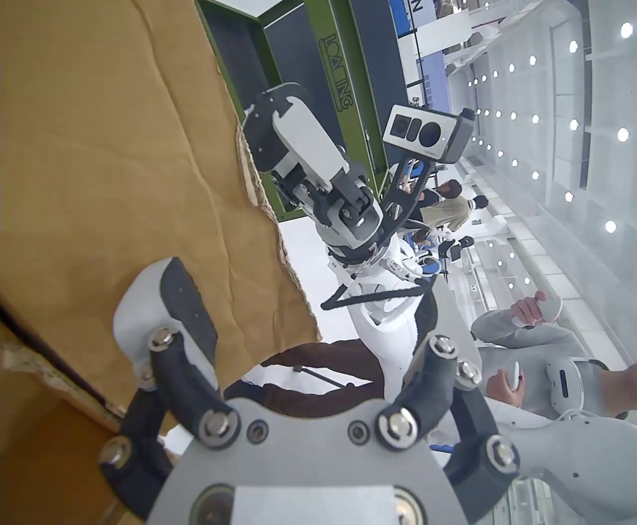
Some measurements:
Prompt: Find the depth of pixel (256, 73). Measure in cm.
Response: 87.0

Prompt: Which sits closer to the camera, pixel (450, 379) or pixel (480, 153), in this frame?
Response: pixel (450, 379)

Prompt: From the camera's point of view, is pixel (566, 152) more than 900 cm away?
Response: no

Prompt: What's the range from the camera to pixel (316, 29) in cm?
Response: 54.3

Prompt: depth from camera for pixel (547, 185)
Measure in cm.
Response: 493.8

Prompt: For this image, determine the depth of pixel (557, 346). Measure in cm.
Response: 66.7

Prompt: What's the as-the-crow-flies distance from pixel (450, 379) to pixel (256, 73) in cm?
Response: 113.2

